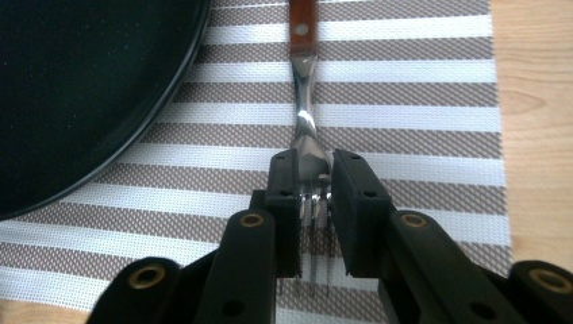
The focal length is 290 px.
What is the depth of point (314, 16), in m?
0.138
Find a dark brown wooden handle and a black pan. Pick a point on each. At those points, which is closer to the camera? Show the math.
Dark brown wooden handle: pixel (307, 20), depth ~ 13.6 cm
Black pan: pixel (96, 54), depth ~ 16.0 cm
Depths: 13.6 < 16.0
Closer to the camera: dark brown wooden handle
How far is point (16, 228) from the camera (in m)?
0.153
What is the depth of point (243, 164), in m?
0.138
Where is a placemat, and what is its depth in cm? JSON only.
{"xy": [407, 97], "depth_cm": 13.1}
